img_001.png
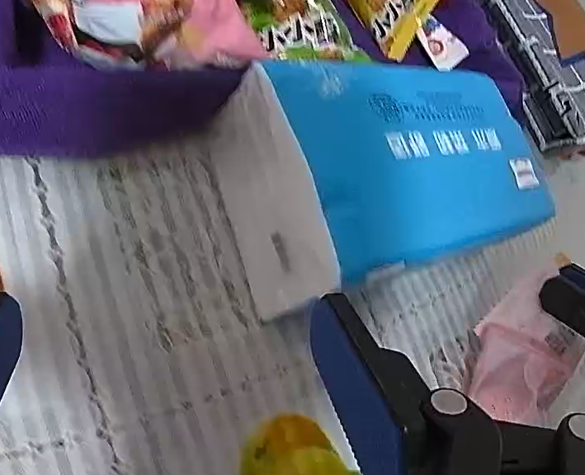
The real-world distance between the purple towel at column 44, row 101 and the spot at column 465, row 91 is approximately 19 centimetres.
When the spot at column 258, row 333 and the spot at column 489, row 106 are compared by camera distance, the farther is the spot at column 489, row 106.
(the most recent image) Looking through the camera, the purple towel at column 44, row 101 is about 16 centimetres away.
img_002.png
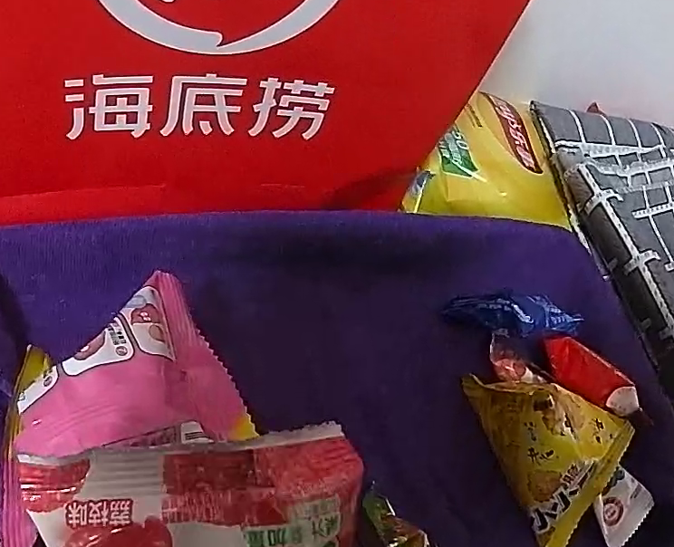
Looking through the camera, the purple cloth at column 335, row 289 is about 26 centimetres away.
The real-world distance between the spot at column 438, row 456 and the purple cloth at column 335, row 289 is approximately 9 centimetres.
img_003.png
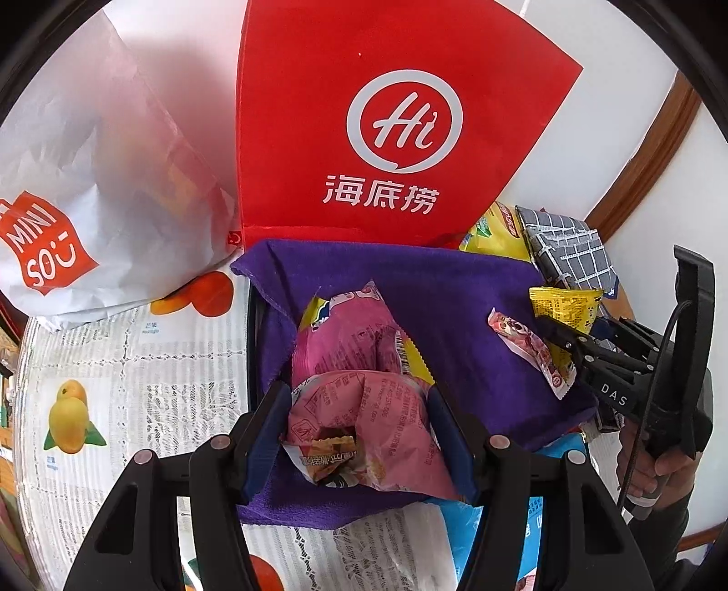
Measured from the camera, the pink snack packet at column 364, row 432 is 10 centimetres away.
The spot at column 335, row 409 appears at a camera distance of 10 centimetres.
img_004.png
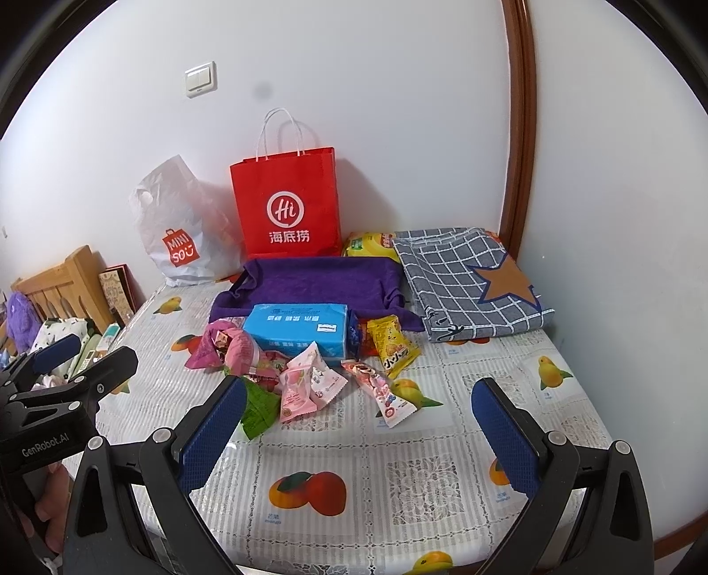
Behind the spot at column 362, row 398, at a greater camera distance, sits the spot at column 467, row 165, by 26 centimetres.
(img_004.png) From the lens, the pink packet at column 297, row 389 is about 32 centimetres away.
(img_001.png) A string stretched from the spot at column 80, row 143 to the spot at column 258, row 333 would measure 10 centimetres.
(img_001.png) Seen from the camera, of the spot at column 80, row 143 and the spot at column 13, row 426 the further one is the spot at column 80, row 143.
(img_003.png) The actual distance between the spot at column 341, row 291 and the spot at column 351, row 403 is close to 16 centimetres.
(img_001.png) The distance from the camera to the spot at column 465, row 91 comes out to 23 centimetres.
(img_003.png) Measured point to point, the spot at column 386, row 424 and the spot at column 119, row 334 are 23 centimetres apart.
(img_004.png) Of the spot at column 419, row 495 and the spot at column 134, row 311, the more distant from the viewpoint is the spot at column 134, row 311.
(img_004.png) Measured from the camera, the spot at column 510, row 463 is 7 centimetres away.
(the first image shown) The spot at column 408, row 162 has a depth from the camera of 19 centimetres.
